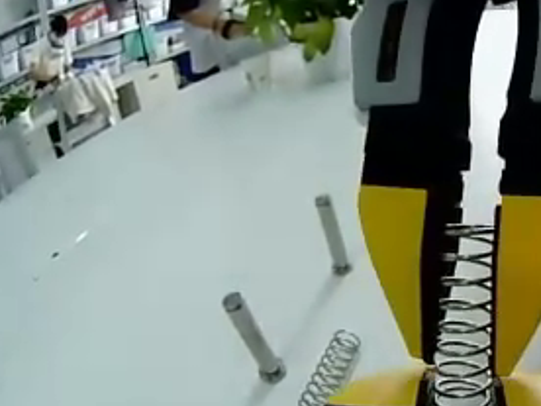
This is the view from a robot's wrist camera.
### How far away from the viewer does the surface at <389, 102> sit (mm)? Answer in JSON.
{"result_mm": 107}

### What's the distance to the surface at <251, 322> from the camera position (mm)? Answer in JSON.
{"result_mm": 211}

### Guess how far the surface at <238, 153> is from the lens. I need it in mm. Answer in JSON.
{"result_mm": 583}

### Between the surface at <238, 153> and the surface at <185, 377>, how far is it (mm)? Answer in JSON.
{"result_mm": 380}

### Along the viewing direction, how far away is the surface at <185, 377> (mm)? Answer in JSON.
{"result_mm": 245}

